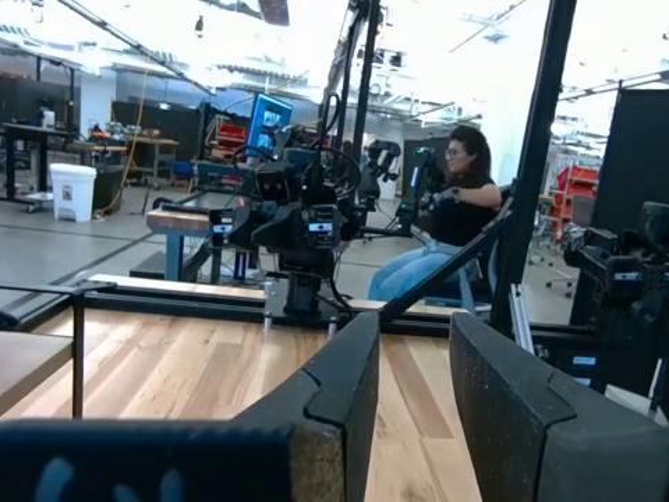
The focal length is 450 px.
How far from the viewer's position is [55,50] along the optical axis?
5.237m

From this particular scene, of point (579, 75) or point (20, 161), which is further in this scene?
point (20, 161)

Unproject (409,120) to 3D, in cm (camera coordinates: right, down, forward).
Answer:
(80.4, -139.0, 477.4)

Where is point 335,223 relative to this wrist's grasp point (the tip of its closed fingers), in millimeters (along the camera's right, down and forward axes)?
(-19, -56, 488)

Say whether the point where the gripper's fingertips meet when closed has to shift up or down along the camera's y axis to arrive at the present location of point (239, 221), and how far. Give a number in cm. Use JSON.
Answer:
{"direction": "up", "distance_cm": 5.9}

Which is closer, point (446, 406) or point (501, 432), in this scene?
point (501, 432)

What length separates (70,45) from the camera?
517.7 cm

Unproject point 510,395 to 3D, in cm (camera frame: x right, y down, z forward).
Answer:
(2.8, 2.3, 6.8)

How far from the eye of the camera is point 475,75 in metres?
4.575

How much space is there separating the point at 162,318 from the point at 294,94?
4.575m

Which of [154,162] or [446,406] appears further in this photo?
[154,162]

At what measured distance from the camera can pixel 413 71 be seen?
4644 mm

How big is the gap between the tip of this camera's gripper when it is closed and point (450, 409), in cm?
49.4

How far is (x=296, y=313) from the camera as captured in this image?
782mm

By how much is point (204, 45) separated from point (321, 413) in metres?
5.512

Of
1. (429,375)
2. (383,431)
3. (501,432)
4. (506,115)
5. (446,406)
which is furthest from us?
(506,115)

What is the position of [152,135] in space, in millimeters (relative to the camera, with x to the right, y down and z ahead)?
(-2026, -1292, 5293)

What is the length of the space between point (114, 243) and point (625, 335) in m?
4.650

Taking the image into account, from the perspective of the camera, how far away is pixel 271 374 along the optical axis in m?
0.601

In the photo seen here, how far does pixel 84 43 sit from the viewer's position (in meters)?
5.147

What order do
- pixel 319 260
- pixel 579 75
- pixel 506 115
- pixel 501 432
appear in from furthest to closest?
pixel 506 115 > pixel 579 75 > pixel 319 260 > pixel 501 432

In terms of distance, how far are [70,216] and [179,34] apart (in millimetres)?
2330

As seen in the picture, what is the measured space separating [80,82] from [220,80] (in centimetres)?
166.0

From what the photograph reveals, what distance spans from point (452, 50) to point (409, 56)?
0.445m

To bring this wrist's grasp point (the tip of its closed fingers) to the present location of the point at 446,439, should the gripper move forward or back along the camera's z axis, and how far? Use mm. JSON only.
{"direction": "forward", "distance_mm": 378}

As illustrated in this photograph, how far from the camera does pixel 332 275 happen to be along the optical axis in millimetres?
773

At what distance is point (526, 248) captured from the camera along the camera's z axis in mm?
747
